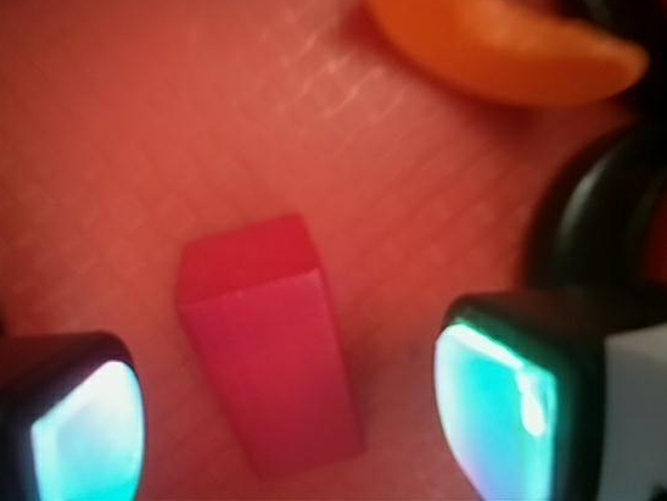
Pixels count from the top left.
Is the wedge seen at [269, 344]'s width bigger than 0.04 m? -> No.
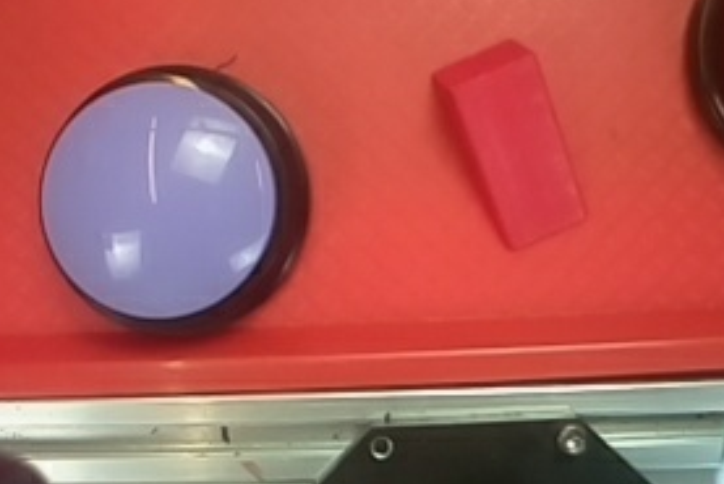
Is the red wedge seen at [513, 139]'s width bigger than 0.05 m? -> No.
